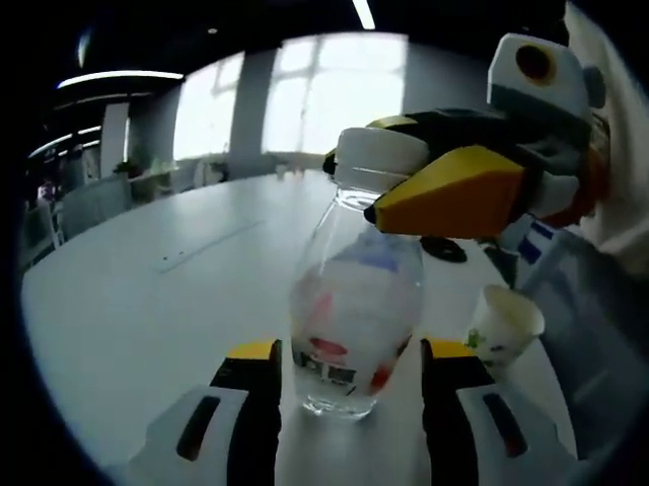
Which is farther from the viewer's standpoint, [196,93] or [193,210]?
[196,93]

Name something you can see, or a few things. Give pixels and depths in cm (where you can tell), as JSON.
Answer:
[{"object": "white table", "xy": [132, 314]}, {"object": "clear plastic bottle", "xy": [355, 304]}, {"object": "white paper cup", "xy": [502, 328], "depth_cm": 12.5}, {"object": "white cap", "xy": [380, 162], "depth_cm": 6.1}]

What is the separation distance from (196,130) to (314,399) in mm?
4153

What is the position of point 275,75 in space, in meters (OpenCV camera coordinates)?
(-0.943, -2.358, 2.081)

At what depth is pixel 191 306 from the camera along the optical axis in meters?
0.205

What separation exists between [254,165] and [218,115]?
117.9 centimetres

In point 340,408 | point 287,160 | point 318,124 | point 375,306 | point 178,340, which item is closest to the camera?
point 375,306

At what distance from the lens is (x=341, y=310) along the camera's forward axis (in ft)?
0.243

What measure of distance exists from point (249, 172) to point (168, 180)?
3.946 feet

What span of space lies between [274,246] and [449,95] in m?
2.581

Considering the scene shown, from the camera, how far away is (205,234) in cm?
39.0

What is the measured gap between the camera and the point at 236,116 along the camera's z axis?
241.3 cm

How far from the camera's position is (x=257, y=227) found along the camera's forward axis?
0.459 meters

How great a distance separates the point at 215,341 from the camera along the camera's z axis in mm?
172

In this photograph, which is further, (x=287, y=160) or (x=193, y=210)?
(x=287, y=160)

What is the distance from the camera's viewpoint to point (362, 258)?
73 mm

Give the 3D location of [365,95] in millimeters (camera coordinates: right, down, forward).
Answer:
(237, -1786, 2022)

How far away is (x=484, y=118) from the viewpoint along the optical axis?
8.3 centimetres
